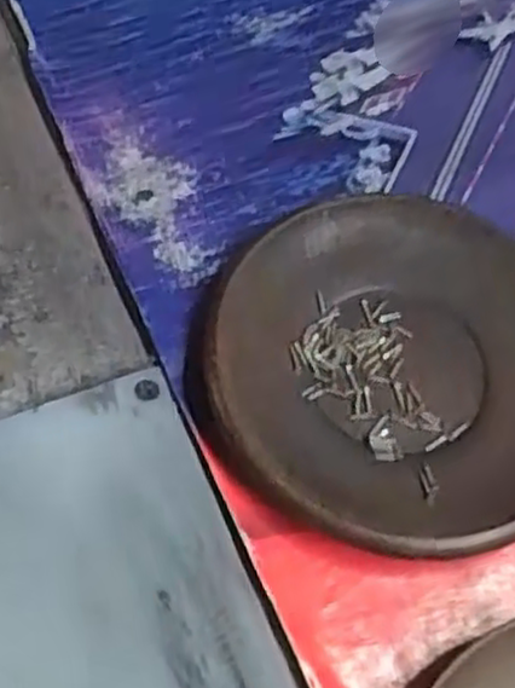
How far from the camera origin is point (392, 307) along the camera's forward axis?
11.00 inches

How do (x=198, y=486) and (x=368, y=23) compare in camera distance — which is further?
(x=368, y=23)

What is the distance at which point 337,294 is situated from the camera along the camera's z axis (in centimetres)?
27.8

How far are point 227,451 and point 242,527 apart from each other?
0.069 feet

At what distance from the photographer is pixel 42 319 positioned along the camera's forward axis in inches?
10.85

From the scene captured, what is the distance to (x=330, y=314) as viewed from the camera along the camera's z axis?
27.5 centimetres

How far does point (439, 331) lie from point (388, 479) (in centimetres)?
5.2

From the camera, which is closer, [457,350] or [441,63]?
[457,350]

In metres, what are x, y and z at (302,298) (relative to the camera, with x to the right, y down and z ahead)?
(0.014, -0.015, 0.274)

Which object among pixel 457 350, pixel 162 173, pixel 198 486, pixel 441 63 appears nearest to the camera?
pixel 198 486

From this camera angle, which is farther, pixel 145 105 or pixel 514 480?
pixel 145 105

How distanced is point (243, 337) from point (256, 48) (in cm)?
13.5

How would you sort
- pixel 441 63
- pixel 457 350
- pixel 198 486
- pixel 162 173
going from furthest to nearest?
pixel 441 63 → pixel 162 173 → pixel 457 350 → pixel 198 486

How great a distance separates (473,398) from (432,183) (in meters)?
0.08

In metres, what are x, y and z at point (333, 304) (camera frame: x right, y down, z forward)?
(0.024, -0.013, 0.277)

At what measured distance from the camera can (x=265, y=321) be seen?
0.27 meters

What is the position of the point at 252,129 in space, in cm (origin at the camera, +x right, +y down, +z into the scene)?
(-0.2, -8.0, 31.5)

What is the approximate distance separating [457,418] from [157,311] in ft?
0.32

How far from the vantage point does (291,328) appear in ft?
0.89

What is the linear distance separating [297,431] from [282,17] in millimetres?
178

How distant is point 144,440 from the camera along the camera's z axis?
0.828 ft

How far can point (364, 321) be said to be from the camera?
0.28m

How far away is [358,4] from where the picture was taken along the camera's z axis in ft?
1.14
